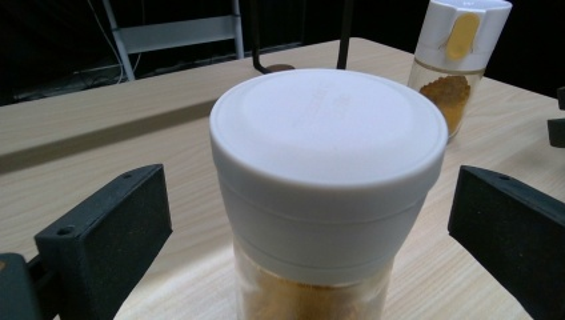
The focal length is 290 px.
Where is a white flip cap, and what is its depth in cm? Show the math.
Pixel: (464, 23)
Endpoints: (424, 21), (495, 41)
Apparent size = √((495 - 424)² + (41 - 21)²) = 74 px
True size ≈ 5.7 cm
Distance from the camera = focal length · true size / apparent size = 290 · 5.7 / 74 = 22.3 cm
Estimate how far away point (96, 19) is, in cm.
169.8
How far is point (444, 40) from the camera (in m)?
0.233
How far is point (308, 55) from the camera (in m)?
0.557
